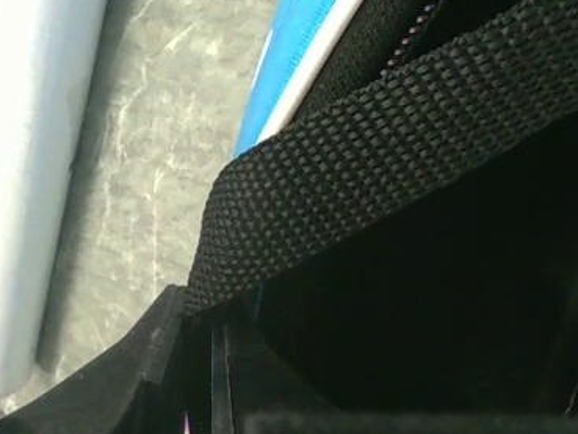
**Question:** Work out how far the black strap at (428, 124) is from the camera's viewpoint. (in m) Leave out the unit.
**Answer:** 0.100

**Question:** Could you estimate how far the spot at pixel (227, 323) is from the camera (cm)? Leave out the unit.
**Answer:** 11.5

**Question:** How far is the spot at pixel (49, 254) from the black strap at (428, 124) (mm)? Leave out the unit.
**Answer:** 396

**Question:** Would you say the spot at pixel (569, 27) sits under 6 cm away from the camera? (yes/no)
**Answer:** No

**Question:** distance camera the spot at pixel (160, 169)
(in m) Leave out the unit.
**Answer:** 0.378

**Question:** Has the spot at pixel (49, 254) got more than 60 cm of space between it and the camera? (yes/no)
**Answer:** No

